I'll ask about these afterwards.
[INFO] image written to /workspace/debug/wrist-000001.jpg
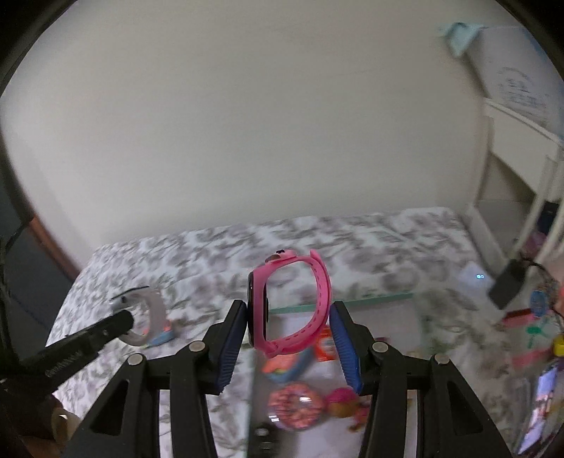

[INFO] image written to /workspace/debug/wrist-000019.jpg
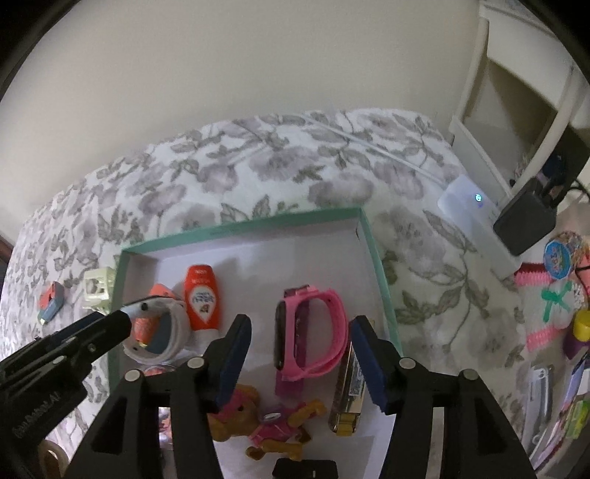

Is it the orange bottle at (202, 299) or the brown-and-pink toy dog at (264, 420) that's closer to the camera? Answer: the brown-and-pink toy dog
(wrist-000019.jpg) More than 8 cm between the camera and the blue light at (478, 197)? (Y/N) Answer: Y
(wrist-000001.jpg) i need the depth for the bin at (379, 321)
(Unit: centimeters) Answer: 28.7 cm
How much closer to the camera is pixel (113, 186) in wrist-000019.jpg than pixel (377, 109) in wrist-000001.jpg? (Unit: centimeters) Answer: 4.4 cm
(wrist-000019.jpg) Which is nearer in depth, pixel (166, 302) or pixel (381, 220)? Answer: pixel (166, 302)
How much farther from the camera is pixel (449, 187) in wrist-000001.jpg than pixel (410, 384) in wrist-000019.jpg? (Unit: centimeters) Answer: 33.0 cm
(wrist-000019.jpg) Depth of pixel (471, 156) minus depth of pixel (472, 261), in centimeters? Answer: 10.4 cm
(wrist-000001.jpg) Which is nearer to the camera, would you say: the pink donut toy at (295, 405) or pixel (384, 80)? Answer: the pink donut toy at (295, 405)
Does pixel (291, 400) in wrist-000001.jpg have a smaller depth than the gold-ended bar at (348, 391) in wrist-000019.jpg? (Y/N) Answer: N
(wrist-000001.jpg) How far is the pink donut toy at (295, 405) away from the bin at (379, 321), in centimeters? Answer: 16.8 cm
